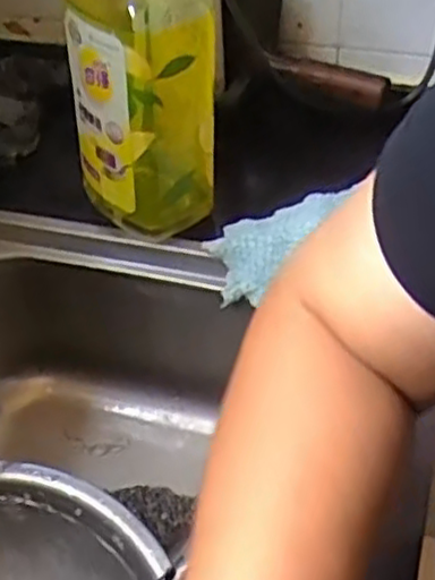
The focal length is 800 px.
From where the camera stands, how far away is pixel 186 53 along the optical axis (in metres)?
0.566

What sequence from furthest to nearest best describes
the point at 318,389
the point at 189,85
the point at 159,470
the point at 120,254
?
the point at 159,470, the point at 120,254, the point at 189,85, the point at 318,389

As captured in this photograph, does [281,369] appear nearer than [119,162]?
Yes

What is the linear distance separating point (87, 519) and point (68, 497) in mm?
22

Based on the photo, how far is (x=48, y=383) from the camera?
750 millimetres

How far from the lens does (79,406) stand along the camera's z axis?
757 mm

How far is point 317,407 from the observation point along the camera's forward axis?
33.1 cm

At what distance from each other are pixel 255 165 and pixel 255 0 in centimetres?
16.1

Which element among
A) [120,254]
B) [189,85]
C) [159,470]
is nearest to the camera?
[189,85]

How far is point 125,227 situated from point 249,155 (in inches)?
6.75

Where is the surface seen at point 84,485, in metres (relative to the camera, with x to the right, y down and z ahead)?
(-0.103, 0.150, 0.611)

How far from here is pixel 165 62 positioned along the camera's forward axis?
1.846 feet

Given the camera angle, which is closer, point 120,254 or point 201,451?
point 120,254

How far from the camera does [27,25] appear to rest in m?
0.809

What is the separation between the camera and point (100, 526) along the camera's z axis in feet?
1.978

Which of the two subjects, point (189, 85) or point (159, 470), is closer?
point (189, 85)

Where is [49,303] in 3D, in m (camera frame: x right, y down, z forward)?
(-0.152, 0.012, 0.718)

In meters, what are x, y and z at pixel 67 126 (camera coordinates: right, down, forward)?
(-0.143, -0.156, 0.758)

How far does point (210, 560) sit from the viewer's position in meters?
0.325

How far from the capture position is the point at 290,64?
719 millimetres

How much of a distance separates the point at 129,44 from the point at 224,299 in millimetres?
208

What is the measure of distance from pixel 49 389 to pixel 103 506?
0.186 metres

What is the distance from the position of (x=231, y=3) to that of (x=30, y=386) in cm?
39.4
